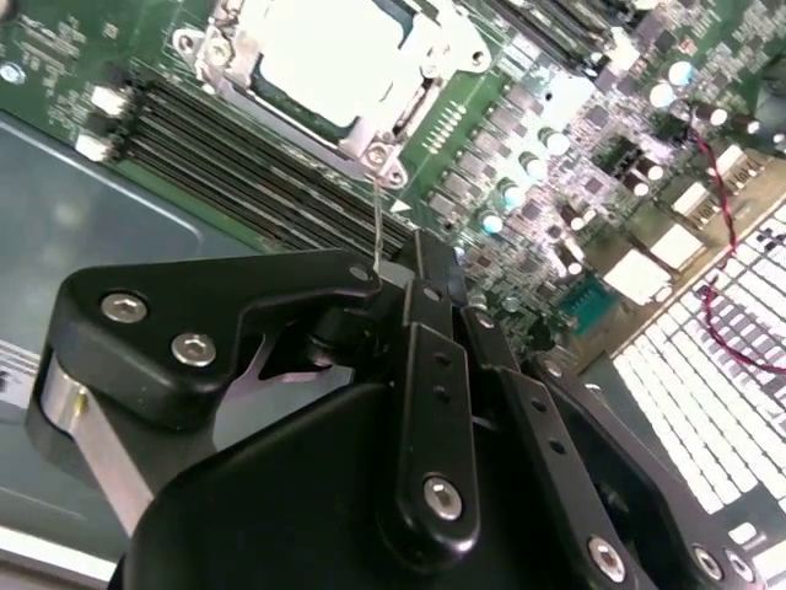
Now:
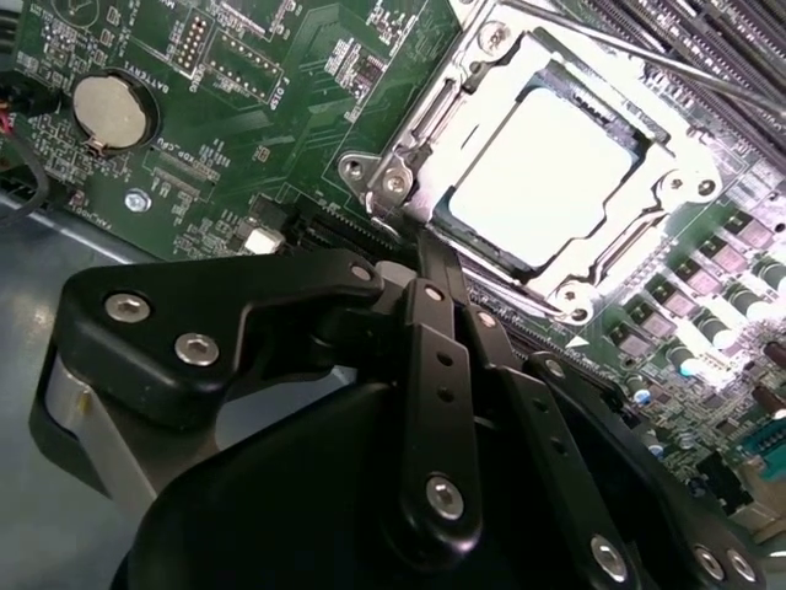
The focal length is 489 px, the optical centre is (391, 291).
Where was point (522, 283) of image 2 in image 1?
[337, 145]
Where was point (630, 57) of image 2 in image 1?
out of view
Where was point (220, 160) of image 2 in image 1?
[77, 36]
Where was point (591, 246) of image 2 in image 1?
[388, 109]
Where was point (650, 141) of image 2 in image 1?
[416, 12]
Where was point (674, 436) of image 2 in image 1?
[502, 301]
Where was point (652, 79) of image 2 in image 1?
out of view
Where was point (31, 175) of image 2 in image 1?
out of view
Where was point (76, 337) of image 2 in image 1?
on the gripper
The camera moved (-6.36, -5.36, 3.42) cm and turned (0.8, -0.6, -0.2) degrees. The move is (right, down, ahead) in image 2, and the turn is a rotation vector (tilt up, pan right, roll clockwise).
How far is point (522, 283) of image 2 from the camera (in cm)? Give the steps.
In image 1: (337, 145)
Lens distortion: small
Corrected for the turn = (337, 145) rotated by (-0.8, 0.6, 0.2) degrees = (343, 152)
Disparity in x = 343 - 522 = -179 px
Pixels from centre = 343 - 391 = -48 px
Depth = (focal length · move right - pixels from centre · move ahead) / disparity = (489 · (-6.36) - (-48) · 3.42) / (-179) = (-3110.04 - (-164.16)) / (-179) = -2945.88 / (-179) = 16.5 cm
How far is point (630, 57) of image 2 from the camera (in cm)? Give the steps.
In image 1: out of view, so can't triangulate
Depth by eye ≈ 13.2 cm
